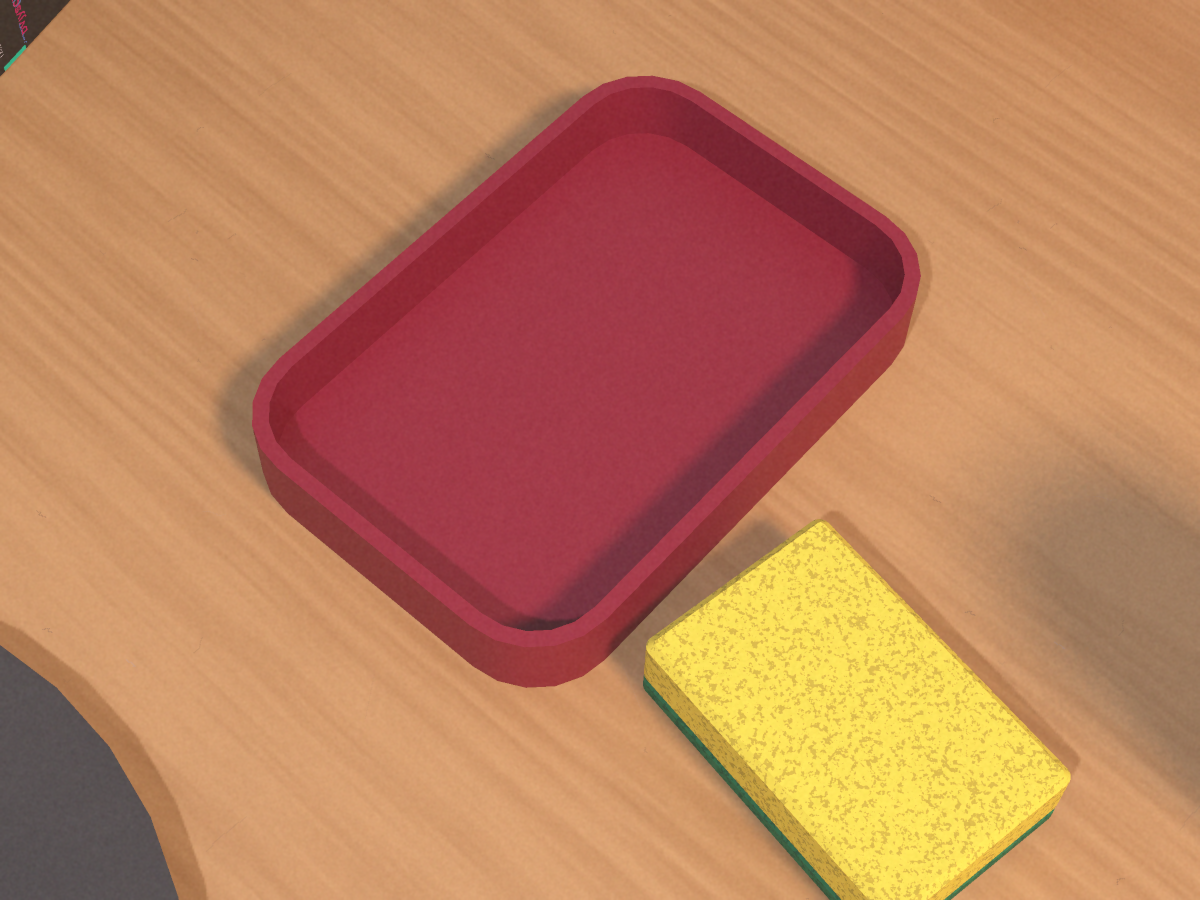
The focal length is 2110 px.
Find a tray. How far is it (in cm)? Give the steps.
Position in the image: (585, 376)
Edge pixels: (439, 220), (743, 516)
Span in pixels = sqrt((743 - 439)^2 + (516 - 220)^2) = 424 px
True span: about 11.7 cm
Depth = focal length * true span / span in pixels = 2110 * 11.7 / 424 = 58.2 cm
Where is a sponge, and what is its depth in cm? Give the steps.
Position in the image: (851, 726)
Edge pixels: (726, 583), (982, 873)
Span in pixels = sqrt((982 - 726)^2 + (873 - 583)^2) = 387 px
True span: about 9.2 cm
Depth = focal length * true span / span in pixels = 2110 * 9.2 / 387 = 50.2 cm
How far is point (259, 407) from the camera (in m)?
0.546
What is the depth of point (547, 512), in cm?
55.5
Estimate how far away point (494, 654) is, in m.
0.521
